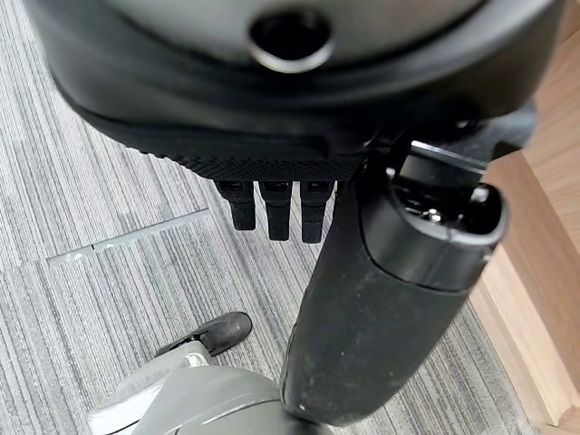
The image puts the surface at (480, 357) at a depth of 66.2 cm.
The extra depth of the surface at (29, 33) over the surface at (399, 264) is 53.4 cm.
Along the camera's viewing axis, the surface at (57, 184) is 53.8 cm out.
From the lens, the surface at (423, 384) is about 61.1 cm away.
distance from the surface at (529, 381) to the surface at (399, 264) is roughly 79.8 cm
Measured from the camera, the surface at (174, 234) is 56.5 cm away.
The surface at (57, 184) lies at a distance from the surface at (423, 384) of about 86.1 cm.
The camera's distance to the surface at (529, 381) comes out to 61.1 cm.
